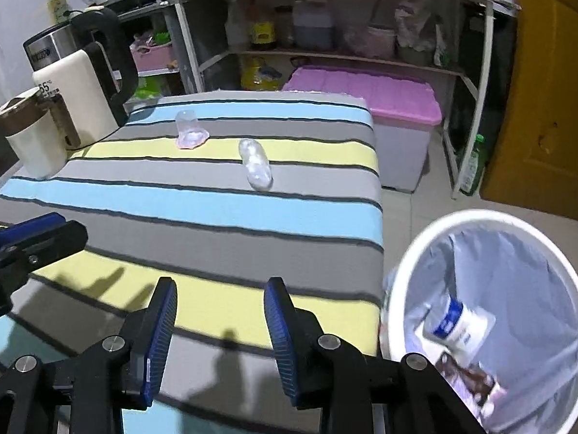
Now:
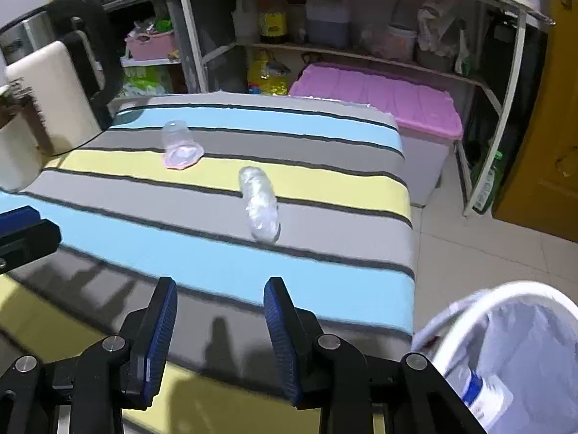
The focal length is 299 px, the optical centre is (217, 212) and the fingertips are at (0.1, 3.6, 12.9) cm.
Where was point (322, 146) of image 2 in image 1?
[304, 124]
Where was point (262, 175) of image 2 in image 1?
[257, 143]
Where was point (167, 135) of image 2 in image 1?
[179, 123]
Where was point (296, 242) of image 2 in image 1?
[286, 189]
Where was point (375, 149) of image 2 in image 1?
[347, 124]
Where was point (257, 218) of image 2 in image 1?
[254, 171]
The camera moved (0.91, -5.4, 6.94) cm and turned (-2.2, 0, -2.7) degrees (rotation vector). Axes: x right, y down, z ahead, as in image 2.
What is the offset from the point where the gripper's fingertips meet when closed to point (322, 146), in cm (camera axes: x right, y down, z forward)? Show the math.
Same point in image 1: (304, 124)
Lens distortion: too large to triangulate
Depth by eye ≈ 30.1 cm
Right of the camera ≈ 11.2 cm
Down from the camera ≈ -7.1 cm
From the fingertips = (right, down, depth) - fingertips = (11.2, -7.1, 30.1) - (0.1, 3.6, 12.9) = (11.1, -10.7, 17.2) cm
Between the fingers? no
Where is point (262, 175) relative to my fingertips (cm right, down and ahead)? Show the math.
Same point in image 1: (257, 143)
Lens distortion: small
Corrected for the turn = (257, 143) rotated by (2.2, 0, 2.7) degrees = (261, 133)
Disparity in y = 133 - 175 = -42 px
Pixels from centre = 133 - 212 = -79 px
Depth = (focal length × move down - pixels from centre × move ahead) / disparity = (299 × (-5.4) - (-79) × 6.94) / (-42) = (-1614.6 - (-548.26)) / (-42) = -1066.34 / (-42) = 25.4 cm
Right of the camera = (x - centre x) × depth / focal length = (262 - 217) × 25.4 / 299 = 3.8 cm
Down from the camera = (y - centre y) × depth / focal length = (175 - 212) × 25.4 / 299 = -3.1 cm
From the fingertips = (right, down, depth) - fingertips = (3.8, -3.1, 25.4) - (0.1, 3.6, 12.9) = (3.7, -6.7, 12.5) cm
Between the fingers? no
